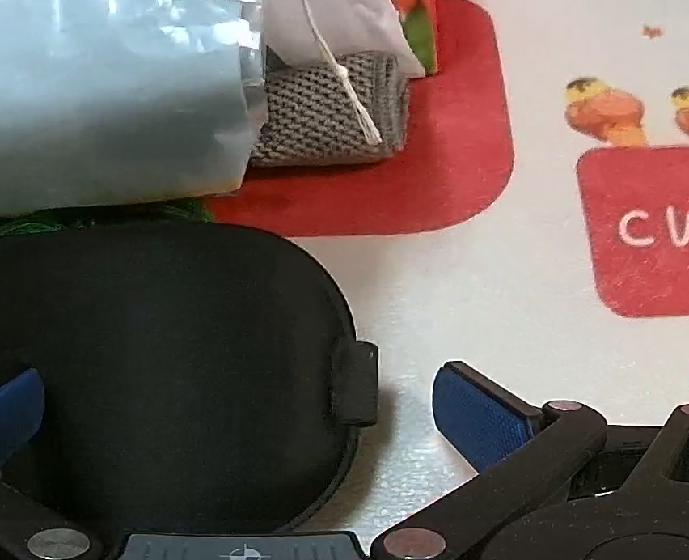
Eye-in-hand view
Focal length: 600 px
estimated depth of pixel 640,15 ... 28 cm
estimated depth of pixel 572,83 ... 25 cm
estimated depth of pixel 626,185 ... 21 cm
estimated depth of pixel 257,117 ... 14 cm
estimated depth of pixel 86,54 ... 13 cm
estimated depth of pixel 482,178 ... 23 cm
